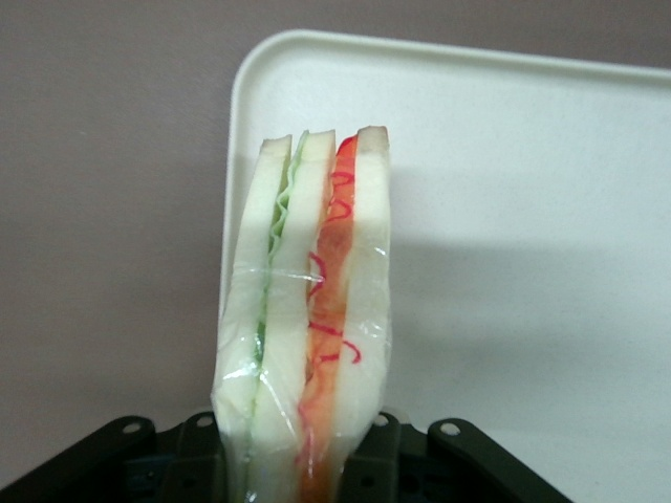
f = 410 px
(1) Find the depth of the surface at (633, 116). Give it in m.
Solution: 0.206
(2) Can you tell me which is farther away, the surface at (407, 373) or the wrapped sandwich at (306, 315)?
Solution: surface at (407, 373)
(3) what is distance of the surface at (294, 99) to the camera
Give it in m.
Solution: 0.207
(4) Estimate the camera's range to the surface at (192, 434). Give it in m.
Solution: 0.110
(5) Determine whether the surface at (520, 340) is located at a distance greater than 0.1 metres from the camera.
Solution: Yes
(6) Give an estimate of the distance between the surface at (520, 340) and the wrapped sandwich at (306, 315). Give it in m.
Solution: 0.155
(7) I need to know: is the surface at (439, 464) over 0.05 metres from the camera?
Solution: Yes
